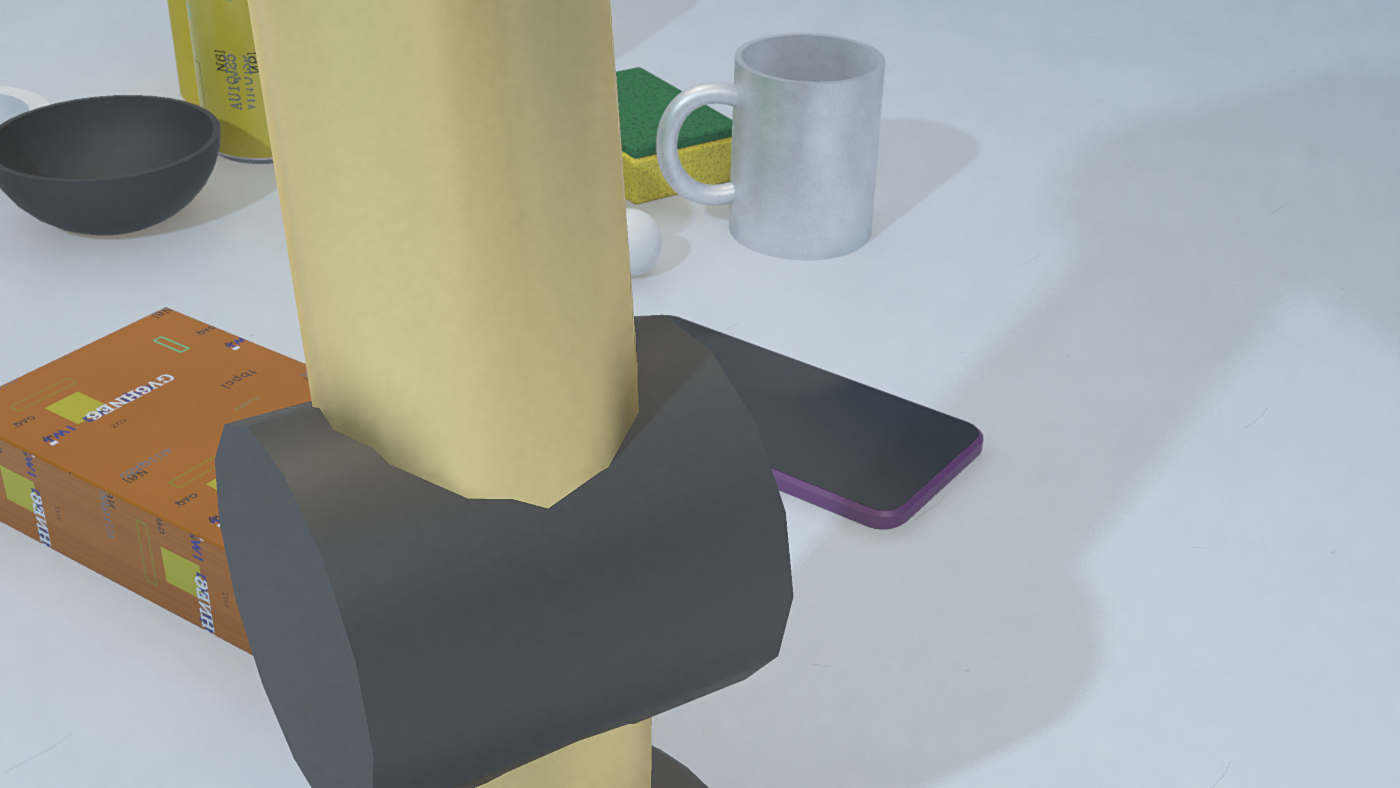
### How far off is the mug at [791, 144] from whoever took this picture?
30.0 in.

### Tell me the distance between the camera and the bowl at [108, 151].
33.1 in.

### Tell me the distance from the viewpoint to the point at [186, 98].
37.2 in.

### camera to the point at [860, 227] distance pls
31.3 in.

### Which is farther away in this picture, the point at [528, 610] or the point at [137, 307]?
The point at [137, 307].

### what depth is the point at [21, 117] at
32.0 in.

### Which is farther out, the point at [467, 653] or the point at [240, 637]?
The point at [240, 637].

